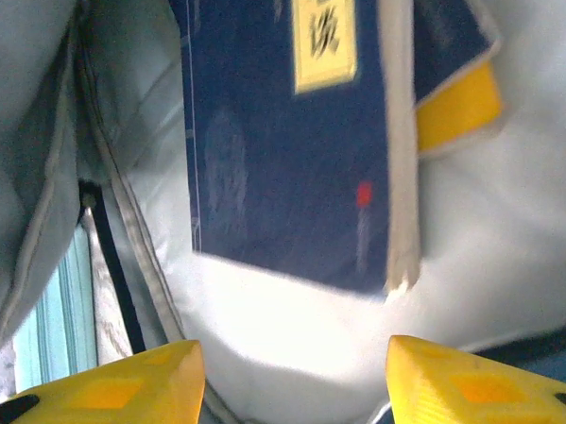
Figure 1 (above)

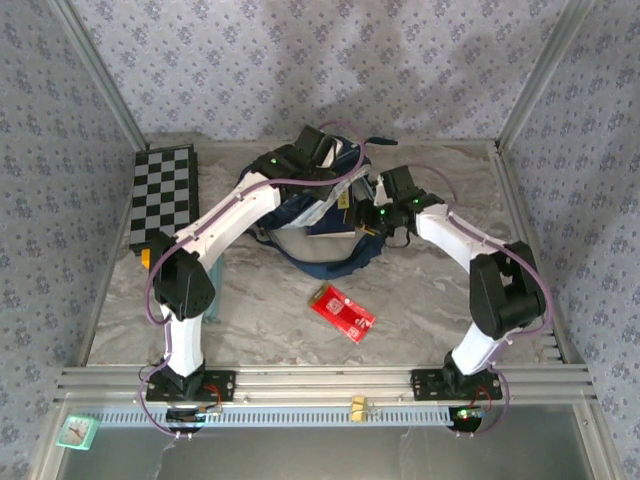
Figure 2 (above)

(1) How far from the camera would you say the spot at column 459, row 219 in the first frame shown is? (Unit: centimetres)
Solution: about 14.5 centimetres
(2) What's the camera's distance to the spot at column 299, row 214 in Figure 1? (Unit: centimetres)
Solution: about 15.2 centimetres
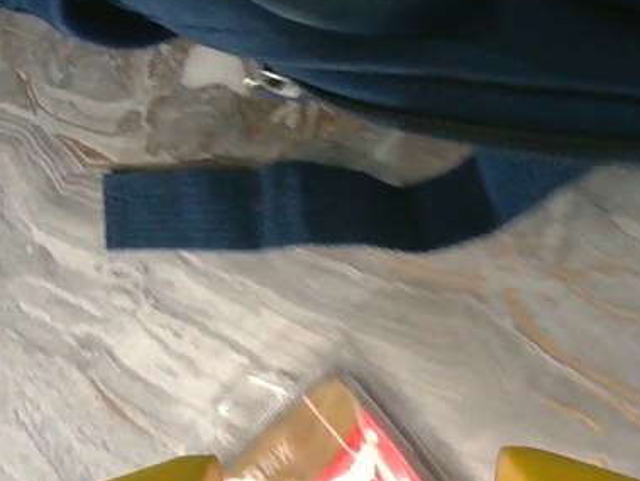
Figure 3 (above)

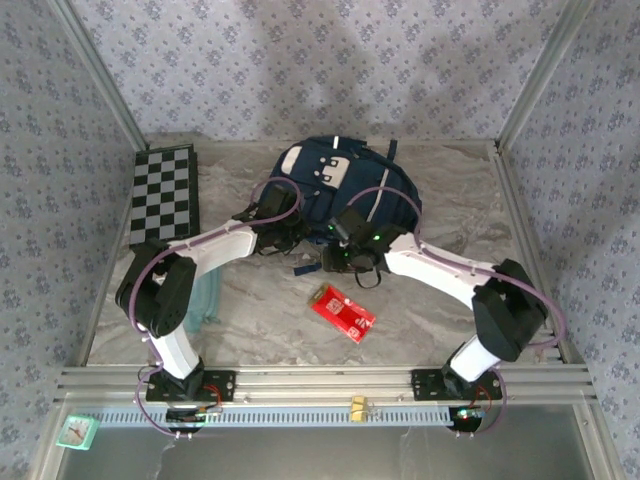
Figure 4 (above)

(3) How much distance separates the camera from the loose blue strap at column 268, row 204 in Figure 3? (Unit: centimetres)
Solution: about 17.9 centimetres
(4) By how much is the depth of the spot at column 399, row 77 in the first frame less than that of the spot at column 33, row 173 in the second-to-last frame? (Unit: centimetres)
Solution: 9.9 centimetres
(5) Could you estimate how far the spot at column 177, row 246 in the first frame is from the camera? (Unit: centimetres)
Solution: about 29.1 centimetres
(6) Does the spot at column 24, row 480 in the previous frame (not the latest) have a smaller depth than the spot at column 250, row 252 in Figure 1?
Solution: nope
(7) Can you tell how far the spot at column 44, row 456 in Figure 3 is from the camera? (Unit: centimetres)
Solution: about 22.8 centimetres
